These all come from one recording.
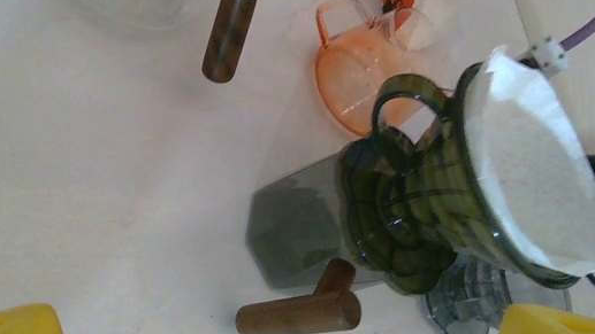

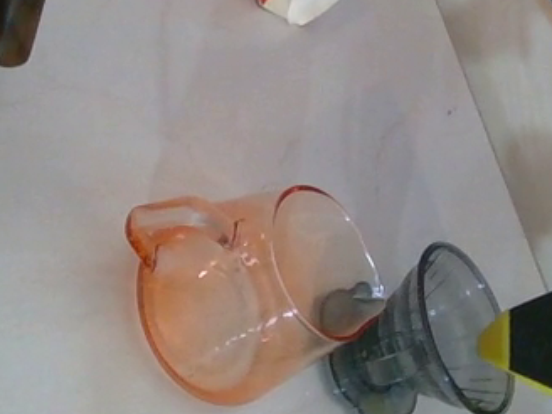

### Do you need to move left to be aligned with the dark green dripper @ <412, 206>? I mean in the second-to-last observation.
no

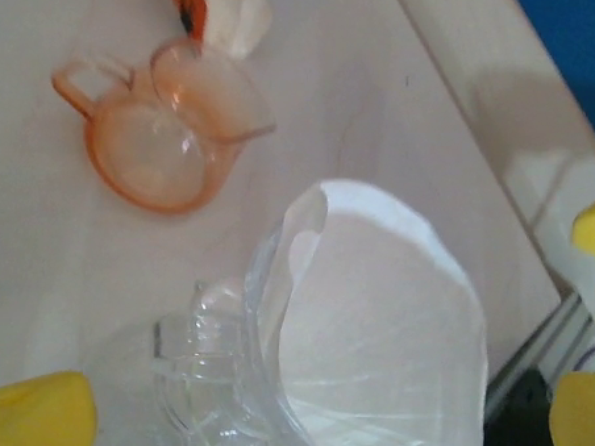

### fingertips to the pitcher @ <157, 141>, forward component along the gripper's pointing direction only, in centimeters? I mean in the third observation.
30 cm

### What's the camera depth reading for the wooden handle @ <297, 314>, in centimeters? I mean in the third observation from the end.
24 cm

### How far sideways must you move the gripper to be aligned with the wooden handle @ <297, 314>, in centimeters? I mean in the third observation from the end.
right: 1 cm

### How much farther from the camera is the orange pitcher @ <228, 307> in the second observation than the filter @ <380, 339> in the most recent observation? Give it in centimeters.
9 cm

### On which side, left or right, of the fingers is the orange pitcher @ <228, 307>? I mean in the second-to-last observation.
left

